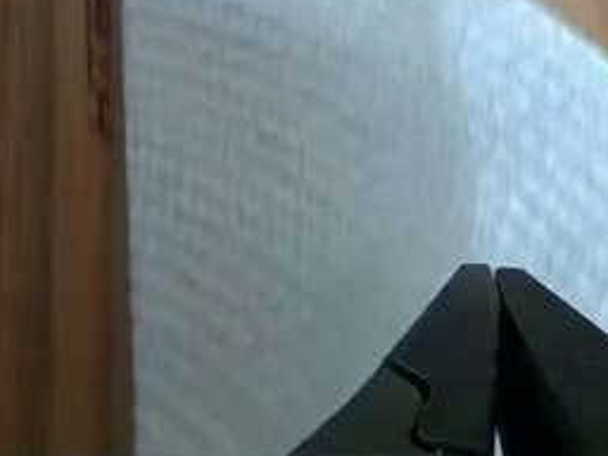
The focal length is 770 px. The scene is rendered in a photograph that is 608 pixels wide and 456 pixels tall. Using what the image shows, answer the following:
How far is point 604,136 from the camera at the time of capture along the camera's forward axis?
144 mm

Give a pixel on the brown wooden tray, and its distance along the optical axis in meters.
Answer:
(22, 148), 0.129 meters

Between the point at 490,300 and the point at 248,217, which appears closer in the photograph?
the point at 490,300

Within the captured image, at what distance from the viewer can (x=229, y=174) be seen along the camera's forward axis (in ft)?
0.523

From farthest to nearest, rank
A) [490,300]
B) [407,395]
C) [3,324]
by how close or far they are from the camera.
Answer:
1. [3,324]
2. [490,300]
3. [407,395]

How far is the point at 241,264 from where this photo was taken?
0.512 ft

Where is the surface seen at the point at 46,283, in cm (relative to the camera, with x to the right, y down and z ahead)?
(-4.0, 0.9, 13.2)

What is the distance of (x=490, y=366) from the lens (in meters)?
0.074

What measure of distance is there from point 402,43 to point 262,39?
29 mm

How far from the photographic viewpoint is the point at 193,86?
0.539 ft

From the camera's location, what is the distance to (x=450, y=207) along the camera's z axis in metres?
0.149

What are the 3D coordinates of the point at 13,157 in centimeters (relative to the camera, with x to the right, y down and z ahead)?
(-4.4, -1.1, 12.6)

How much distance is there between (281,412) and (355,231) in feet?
0.120

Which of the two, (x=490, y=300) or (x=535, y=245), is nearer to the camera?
(x=490, y=300)

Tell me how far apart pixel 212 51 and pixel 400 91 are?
0.133 ft

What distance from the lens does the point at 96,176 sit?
0.151 m

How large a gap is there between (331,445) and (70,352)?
86 millimetres

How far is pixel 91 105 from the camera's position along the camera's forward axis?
0.499 ft
